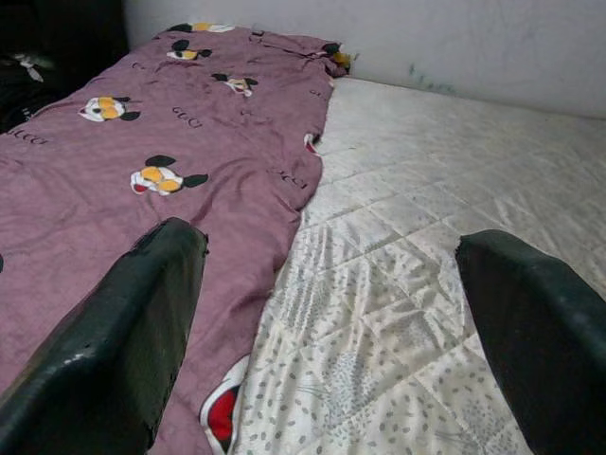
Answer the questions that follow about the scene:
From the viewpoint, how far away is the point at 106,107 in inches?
34.36

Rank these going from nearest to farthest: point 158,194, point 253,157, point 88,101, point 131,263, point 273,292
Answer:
point 131,263, point 273,292, point 158,194, point 253,157, point 88,101

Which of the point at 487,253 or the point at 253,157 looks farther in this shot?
the point at 253,157

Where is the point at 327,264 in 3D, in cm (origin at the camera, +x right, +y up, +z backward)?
(3.5, -6.2, -58.6)

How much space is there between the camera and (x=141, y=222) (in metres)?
0.59

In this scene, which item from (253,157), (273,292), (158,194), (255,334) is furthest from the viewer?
(253,157)

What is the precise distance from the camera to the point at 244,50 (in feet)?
3.83

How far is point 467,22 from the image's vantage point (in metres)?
1.15

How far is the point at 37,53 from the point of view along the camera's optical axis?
1058 mm

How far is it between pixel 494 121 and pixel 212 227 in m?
0.92

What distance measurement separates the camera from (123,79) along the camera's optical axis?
0.98 meters

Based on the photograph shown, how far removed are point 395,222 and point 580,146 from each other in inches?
28.27

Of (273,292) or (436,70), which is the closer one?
(273,292)

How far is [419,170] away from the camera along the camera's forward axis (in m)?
0.84

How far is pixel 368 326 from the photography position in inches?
19.96

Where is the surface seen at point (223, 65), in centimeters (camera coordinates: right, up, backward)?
(-22.6, 44.7, -109.7)

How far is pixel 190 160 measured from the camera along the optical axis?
0.74 metres

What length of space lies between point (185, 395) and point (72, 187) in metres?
0.44

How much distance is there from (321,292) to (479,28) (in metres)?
1.03

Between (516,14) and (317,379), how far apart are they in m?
1.19

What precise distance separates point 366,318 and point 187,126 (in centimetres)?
57.1

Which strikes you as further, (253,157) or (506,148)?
(506,148)

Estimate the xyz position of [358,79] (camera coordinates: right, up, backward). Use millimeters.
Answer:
(180, 476, -1275)
